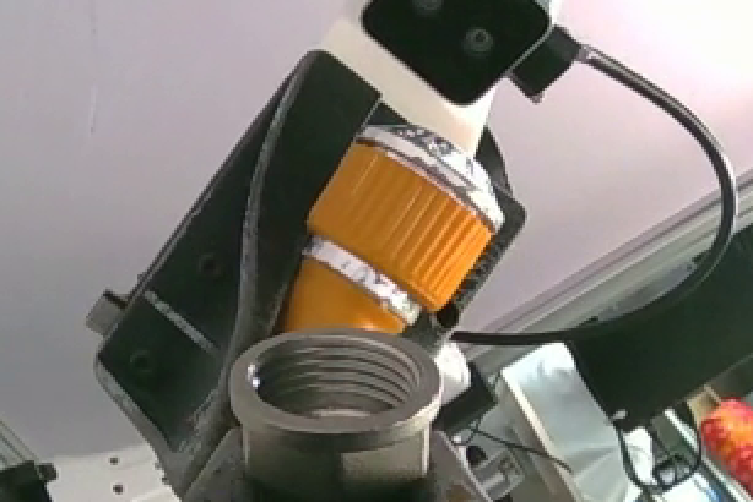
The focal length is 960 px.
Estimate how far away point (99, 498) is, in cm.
53.2
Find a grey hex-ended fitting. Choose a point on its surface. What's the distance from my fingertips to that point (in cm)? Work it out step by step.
Where the fingertips would meet: pixel (341, 454), depth ≈ 14.9 cm
Grey hex-ended fitting: pixel (317, 388), depth ≈ 12.8 cm
Forward = object depth - fingertip depth = 12.8 - 14.9 = -2.1 cm
Right of the fingertips ≈ -0.3 cm
Down from the fingertips ≈ -1.1 cm
Straight-line distance = √(forward² + right² + down²) = √((-2.1)² + (-0.3)² + (-1.1)²) = 2.4 cm
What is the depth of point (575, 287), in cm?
87.0
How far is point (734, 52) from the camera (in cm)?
79.6
